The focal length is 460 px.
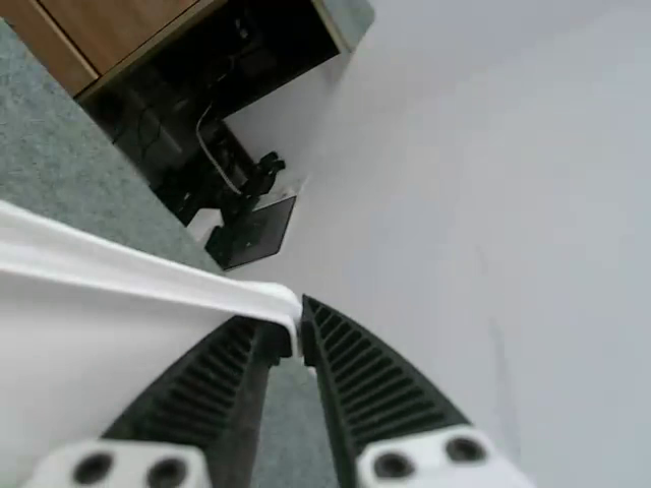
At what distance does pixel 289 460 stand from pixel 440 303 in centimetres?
32.9

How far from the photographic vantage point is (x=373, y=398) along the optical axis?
0.309ft

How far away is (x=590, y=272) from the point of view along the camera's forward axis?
612mm

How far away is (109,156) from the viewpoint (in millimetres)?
487

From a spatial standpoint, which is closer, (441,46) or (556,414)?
(556,414)

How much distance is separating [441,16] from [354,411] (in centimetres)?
118.6

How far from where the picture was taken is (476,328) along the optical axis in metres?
0.68

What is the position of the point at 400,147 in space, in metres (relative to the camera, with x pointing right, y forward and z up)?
(0.188, 1.075, 0.210)

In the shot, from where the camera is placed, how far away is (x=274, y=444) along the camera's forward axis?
0.59 metres

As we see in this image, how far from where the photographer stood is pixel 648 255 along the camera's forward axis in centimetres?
57.5

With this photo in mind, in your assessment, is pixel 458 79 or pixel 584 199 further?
pixel 458 79

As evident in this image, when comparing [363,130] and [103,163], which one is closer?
[103,163]

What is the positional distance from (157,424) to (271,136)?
1295mm

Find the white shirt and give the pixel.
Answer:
(103,336)

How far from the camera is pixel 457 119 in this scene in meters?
1.01

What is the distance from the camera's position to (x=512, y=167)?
82.3 cm

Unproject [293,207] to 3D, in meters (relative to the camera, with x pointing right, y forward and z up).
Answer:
(-0.065, 1.150, 0.076)

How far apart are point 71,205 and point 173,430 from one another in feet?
1.34
